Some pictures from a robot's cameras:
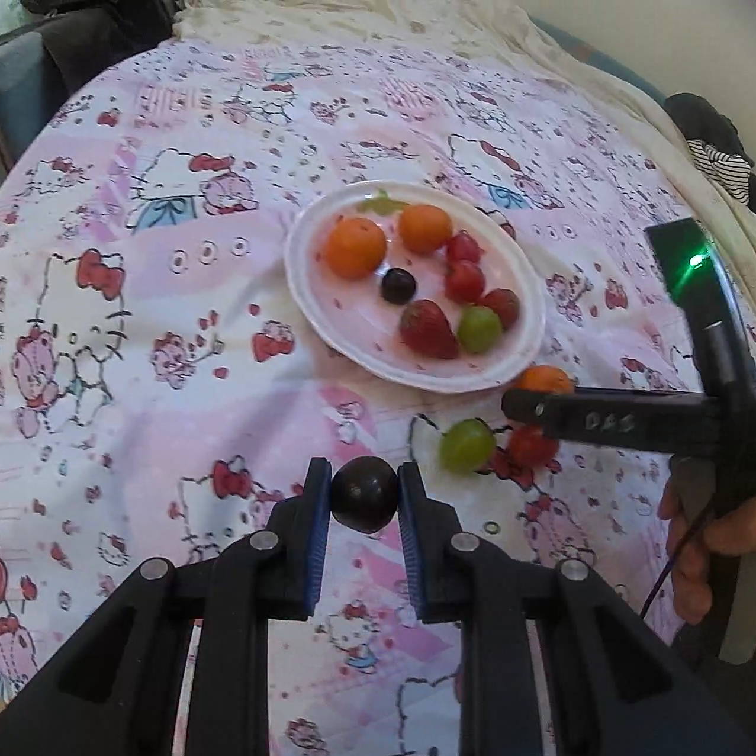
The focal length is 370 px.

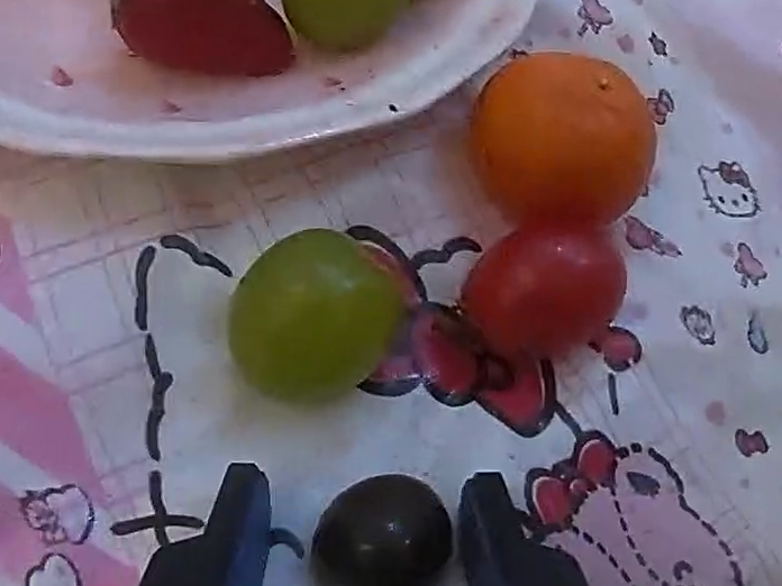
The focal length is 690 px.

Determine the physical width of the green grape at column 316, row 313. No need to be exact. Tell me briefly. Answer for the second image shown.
About 0.03 m.
